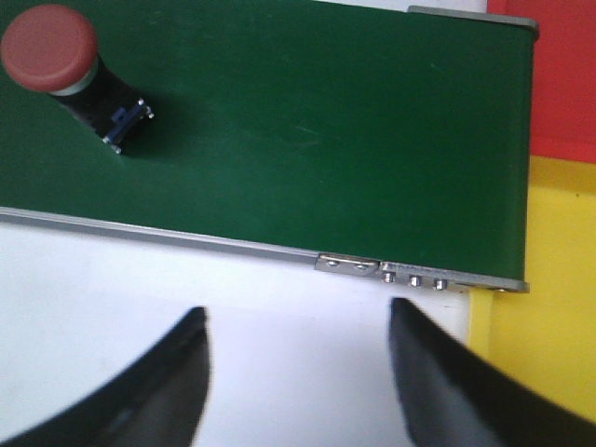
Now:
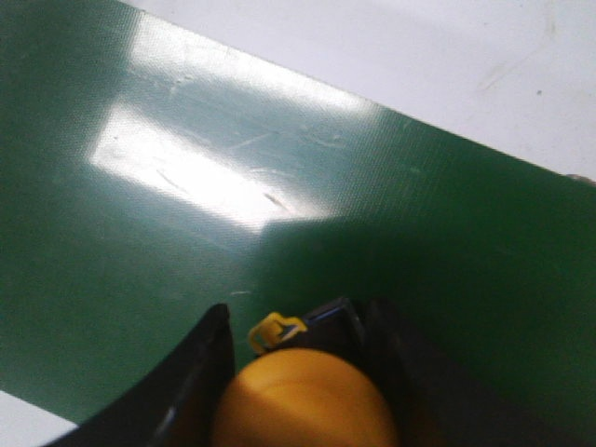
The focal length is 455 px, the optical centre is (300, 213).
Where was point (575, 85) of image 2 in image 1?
out of view
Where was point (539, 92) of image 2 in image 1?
out of view
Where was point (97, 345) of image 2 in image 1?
[90, 165]
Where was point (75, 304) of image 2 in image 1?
[70, 145]
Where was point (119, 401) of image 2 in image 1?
on the gripper
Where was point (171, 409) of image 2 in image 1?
on the gripper
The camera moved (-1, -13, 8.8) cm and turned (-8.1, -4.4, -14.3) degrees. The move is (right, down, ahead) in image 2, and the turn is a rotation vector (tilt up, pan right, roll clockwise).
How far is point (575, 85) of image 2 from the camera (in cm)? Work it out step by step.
In image 1: out of view, so can't triangulate
Estimated depth ≈ 22.7 cm
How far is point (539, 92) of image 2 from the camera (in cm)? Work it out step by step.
In image 1: out of view, so can't triangulate
Estimated depth ≈ 22.7 cm
